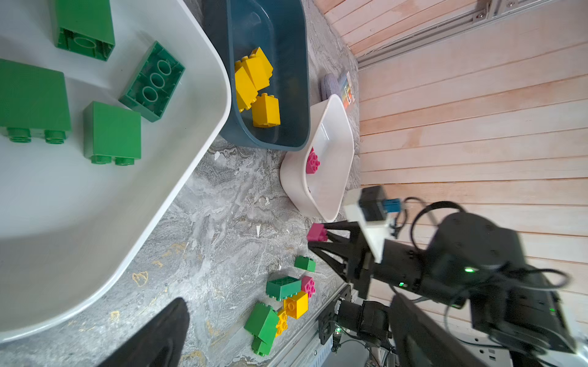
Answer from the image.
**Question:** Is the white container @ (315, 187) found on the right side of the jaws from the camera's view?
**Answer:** Yes.

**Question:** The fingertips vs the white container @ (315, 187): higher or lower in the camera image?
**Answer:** The fingertips are lower in the camera image.

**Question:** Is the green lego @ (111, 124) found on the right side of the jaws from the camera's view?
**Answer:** No.

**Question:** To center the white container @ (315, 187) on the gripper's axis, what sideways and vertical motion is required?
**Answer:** Go 72mm right and 129mm down.

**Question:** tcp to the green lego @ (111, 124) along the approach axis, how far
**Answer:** I'd say 109mm.

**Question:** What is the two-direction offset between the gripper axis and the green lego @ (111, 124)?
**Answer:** The gripper should go 139mm left and 58mm up.

